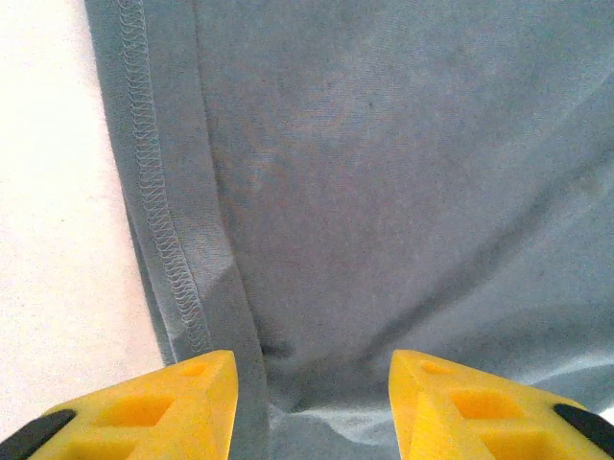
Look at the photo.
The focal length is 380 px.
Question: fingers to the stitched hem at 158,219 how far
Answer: Roughly 6.5 centimetres.

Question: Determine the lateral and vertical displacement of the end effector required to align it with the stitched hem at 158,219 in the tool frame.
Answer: Left: 4.8 centimetres, up: 2.4 centimetres.

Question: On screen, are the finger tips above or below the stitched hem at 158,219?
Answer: Below.

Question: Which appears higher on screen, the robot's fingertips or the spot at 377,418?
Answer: The robot's fingertips.

